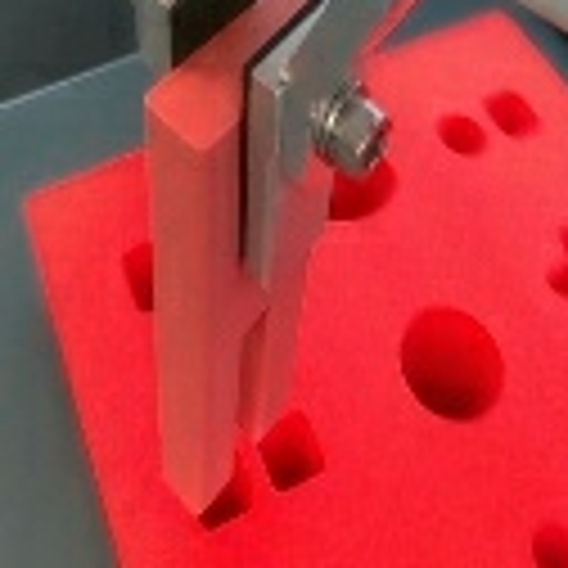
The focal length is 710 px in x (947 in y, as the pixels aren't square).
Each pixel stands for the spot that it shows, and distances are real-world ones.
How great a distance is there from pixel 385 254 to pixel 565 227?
0.071 m

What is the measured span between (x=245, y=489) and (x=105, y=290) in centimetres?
7.6

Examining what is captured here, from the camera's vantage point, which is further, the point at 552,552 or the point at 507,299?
the point at 507,299

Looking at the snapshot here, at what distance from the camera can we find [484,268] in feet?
0.886

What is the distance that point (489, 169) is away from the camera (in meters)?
0.295

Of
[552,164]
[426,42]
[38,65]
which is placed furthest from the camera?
[38,65]

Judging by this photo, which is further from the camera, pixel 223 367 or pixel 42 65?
pixel 42 65

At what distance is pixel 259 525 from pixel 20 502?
10.8cm

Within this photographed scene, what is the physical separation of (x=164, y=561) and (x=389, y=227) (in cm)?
12.9

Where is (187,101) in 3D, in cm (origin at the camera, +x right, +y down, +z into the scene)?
(-1.7, -2.4, 12.3)

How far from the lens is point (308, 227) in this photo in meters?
0.146

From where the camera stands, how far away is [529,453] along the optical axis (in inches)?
9.21

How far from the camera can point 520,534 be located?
220 millimetres

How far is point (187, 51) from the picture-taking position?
129mm

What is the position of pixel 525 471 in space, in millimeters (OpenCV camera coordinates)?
(76, 45, 231)

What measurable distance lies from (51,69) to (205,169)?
289 millimetres

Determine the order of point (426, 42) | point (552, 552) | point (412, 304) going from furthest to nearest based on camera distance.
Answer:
point (426, 42)
point (412, 304)
point (552, 552)

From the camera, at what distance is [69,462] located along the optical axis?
273mm

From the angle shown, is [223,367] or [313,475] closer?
[223,367]

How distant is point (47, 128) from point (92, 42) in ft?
0.150

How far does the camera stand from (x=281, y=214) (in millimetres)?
133

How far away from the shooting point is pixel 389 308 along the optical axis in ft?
0.844

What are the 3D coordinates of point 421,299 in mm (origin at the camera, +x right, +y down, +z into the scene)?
(49, 5, 261)
